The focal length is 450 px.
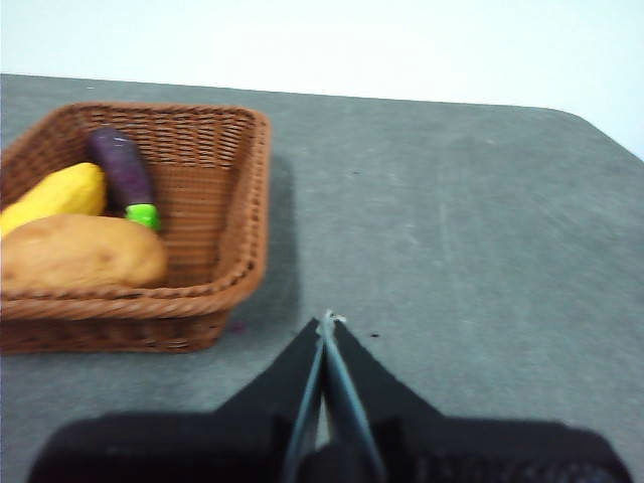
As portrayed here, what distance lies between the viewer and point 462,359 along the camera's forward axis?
0.932ft

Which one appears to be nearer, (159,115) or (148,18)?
(159,115)

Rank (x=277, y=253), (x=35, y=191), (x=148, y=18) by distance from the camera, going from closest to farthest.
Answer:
(x=35, y=191)
(x=277, y=253)
(x=148, y=18)

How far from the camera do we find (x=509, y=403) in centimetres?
26.0

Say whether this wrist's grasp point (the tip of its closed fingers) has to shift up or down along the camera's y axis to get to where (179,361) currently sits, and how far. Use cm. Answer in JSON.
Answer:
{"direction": "down", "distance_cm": 4.6}

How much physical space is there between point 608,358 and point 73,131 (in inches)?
18.00

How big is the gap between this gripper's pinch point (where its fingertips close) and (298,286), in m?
0.199

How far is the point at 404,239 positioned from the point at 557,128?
40.9 cm

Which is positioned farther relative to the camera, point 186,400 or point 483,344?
point 483,344

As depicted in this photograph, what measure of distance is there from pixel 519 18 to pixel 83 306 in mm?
688

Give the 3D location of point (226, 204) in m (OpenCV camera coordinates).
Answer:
(-0.090, -0.031, 0.395)

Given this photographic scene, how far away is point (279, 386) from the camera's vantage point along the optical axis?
0.087 metres

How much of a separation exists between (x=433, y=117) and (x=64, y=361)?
562 millimetres

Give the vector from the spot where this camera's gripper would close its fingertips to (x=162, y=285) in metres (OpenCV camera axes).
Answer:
(-0.096, 0.000, 0.126)

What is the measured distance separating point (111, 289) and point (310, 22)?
56.4cm

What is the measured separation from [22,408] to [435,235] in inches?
12.39

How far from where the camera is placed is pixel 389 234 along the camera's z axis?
39.7 centimetres

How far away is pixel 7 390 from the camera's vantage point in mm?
242

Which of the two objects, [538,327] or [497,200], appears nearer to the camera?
[538,327]

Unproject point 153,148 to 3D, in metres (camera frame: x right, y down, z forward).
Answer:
(-0.169, -0.088, 0.436)

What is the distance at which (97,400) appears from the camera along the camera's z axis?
9.51 inches

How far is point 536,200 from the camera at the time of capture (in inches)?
18.36

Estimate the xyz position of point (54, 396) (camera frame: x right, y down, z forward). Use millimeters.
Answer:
(-146, 83, 241)

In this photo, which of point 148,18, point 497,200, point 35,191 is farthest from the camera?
point 148,18

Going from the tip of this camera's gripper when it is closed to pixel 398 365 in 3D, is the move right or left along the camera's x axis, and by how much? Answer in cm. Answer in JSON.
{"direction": "right", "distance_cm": 4.2}

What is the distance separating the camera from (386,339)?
0.294m

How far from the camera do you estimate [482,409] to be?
0.255 metres
